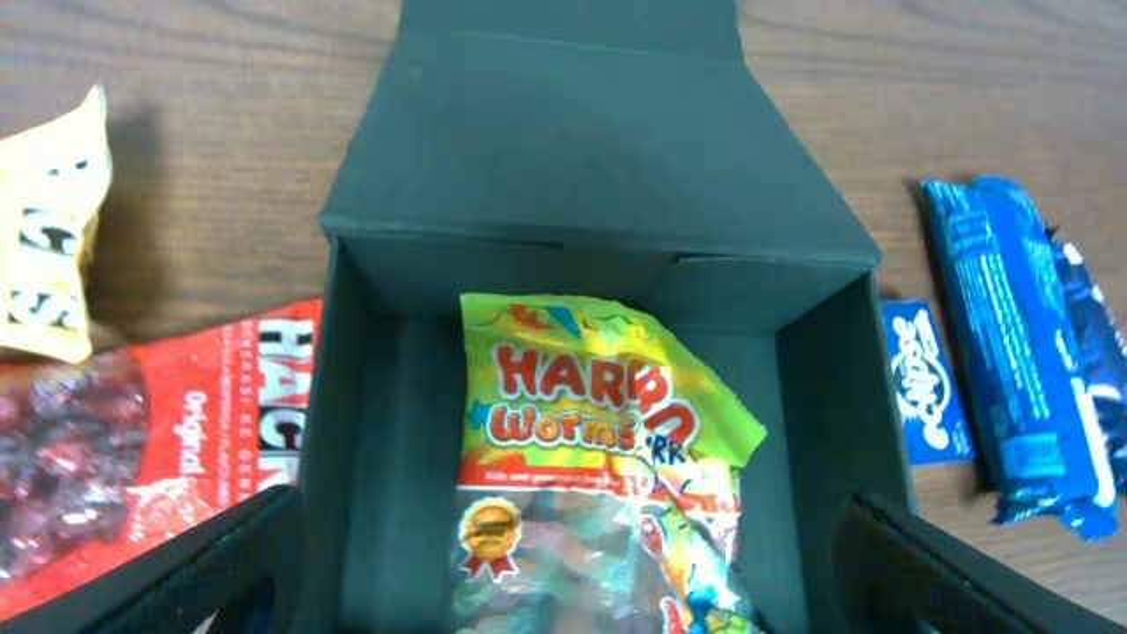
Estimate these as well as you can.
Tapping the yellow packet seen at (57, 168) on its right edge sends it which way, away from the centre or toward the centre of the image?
away from the centre
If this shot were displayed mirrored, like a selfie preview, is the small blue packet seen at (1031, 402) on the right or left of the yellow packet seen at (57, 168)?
left
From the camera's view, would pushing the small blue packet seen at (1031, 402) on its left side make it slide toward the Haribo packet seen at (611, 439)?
no
